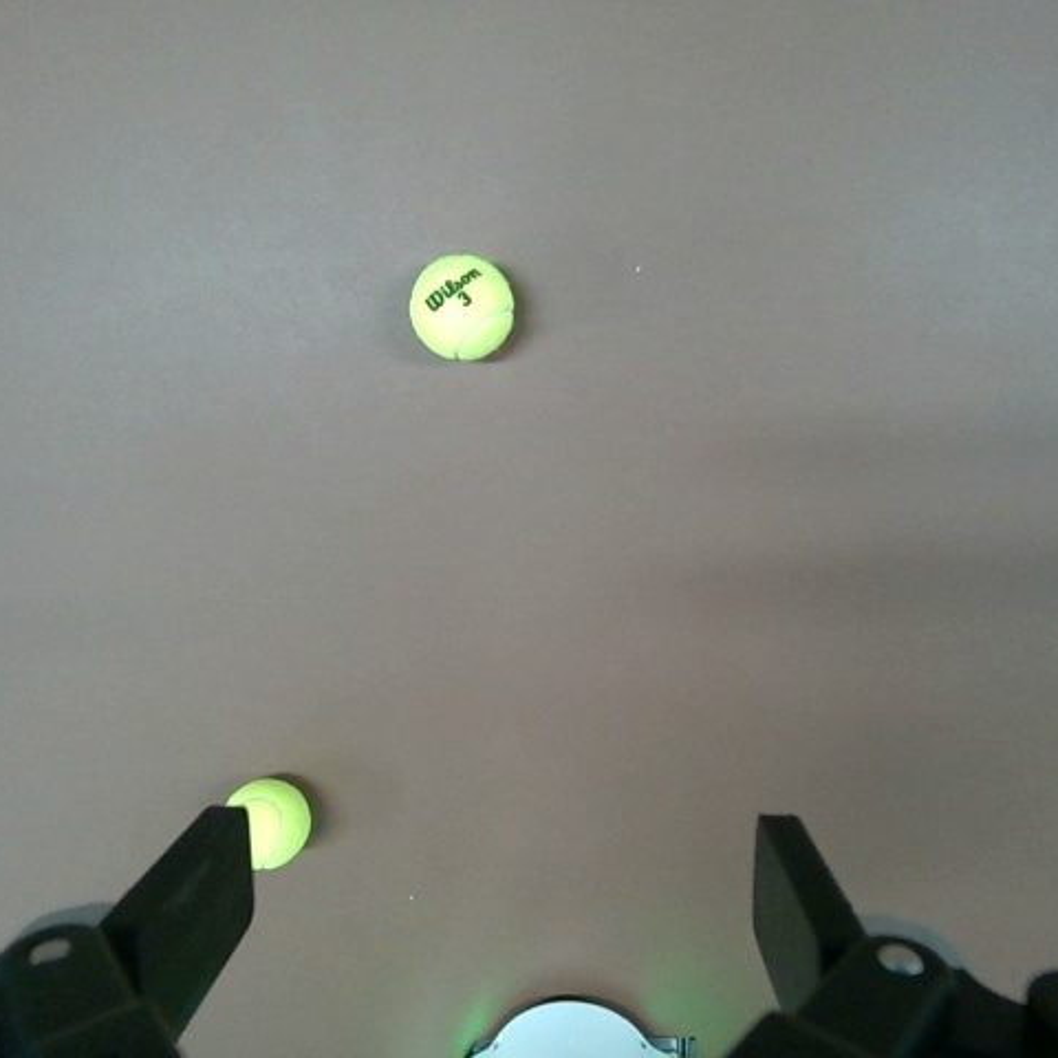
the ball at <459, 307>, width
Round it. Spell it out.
Seven centimetres.
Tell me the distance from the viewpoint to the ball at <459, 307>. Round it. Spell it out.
Fifty-four centimetres.
